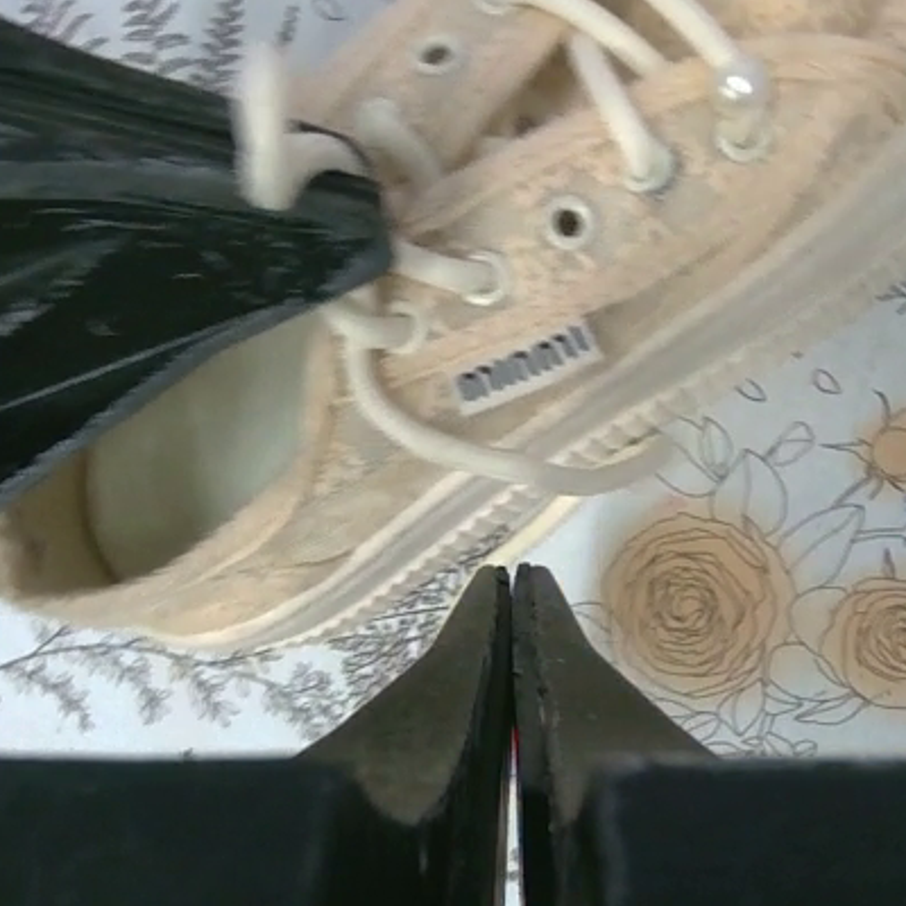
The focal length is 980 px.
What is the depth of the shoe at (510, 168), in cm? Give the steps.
Actual size ~ 8.5 cm
Opposite edges: (408, 1), (664, 420)
Size in pixels = sqrt((664 - 408)**2 + (420 - 1)**2) = 491 px
Distance from the camera = focal length * actual size / size in pixels = 980 * 8.5 / 491 = 17.0 cm
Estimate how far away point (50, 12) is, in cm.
27.4
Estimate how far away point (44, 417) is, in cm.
13.5
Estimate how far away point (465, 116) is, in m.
0.16
